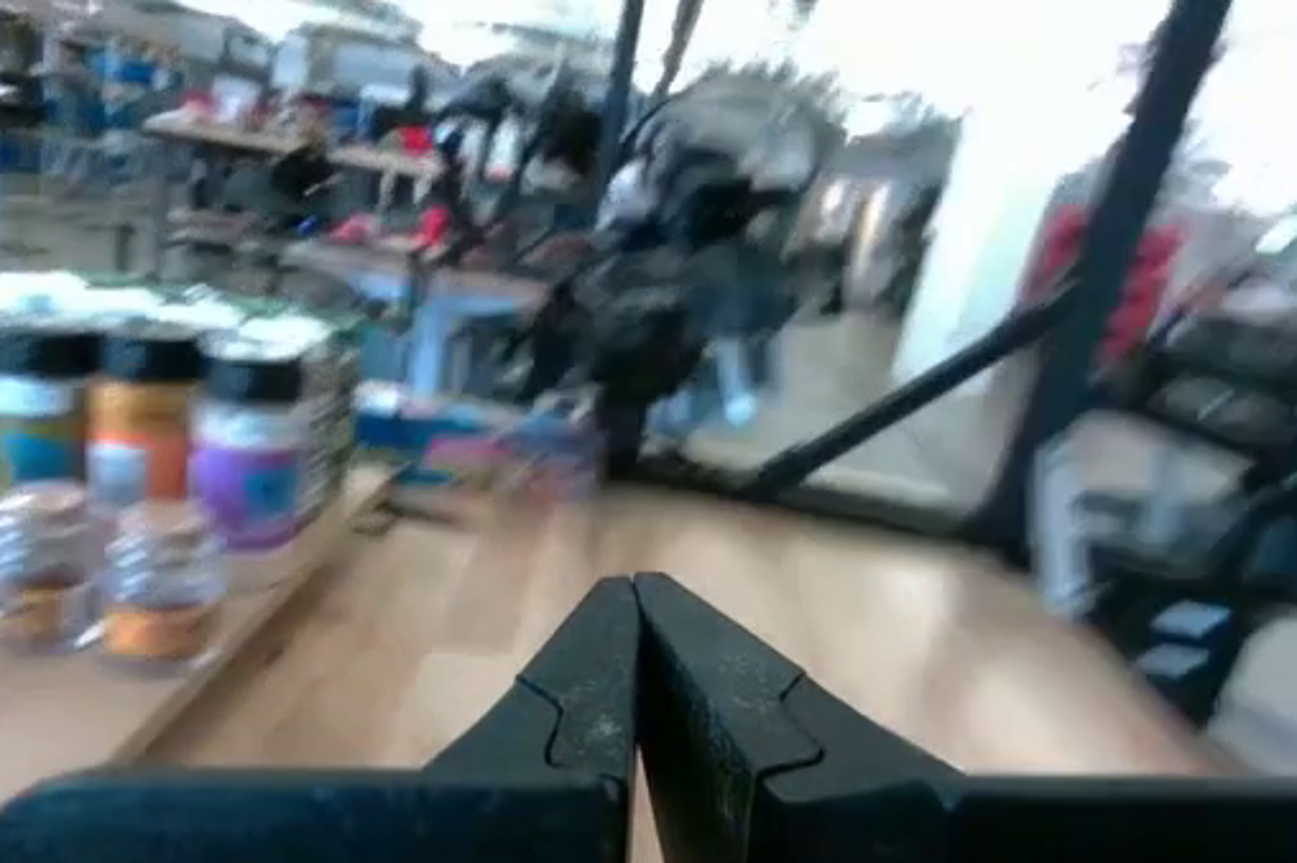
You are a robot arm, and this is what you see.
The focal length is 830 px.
Prompt: What's the actual width across the purple label near (243, 481) (centimetres)? Digits only.
Response: 4.3

